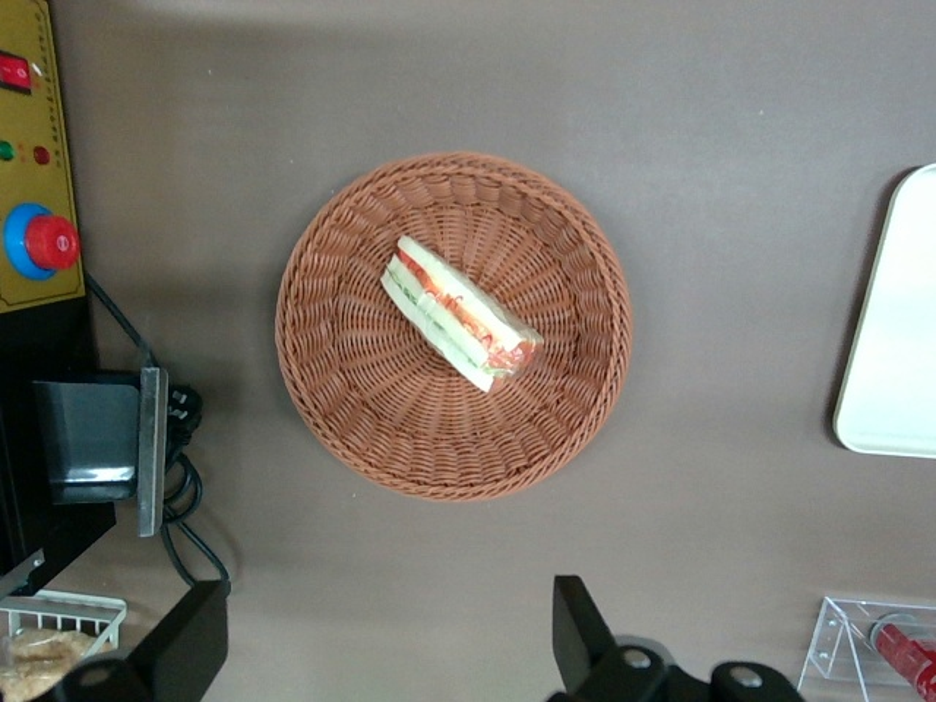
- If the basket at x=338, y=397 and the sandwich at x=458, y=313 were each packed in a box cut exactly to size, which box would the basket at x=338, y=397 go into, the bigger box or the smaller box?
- the bigger box
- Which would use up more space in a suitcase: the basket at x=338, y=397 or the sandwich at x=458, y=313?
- the basket
